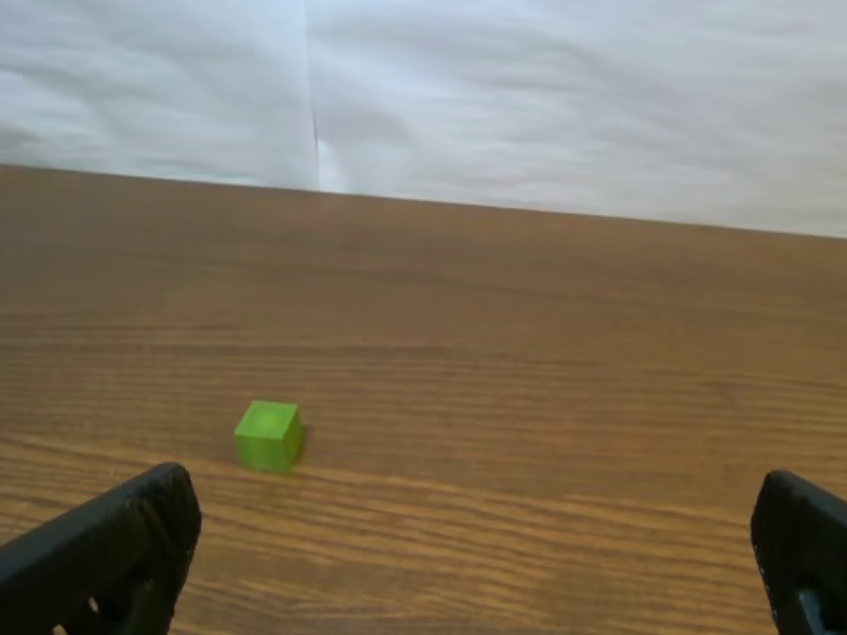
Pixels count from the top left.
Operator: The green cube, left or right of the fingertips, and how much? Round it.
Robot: left: 0.11 m
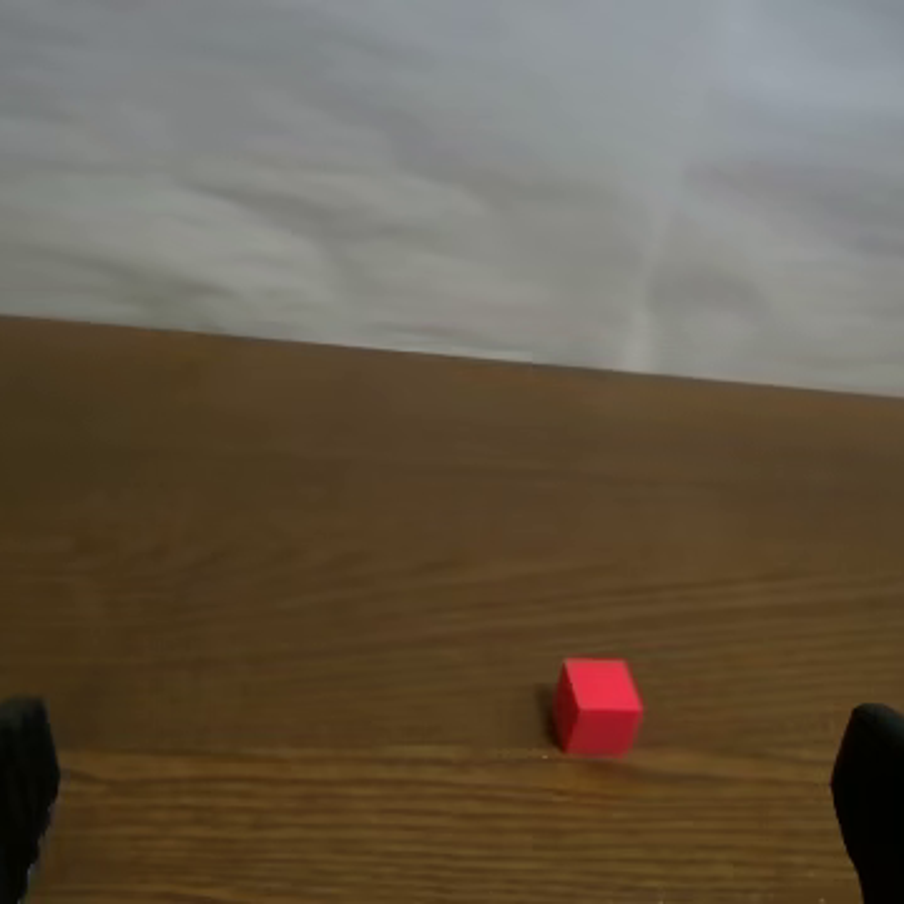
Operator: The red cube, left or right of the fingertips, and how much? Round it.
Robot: right: 0.05 m
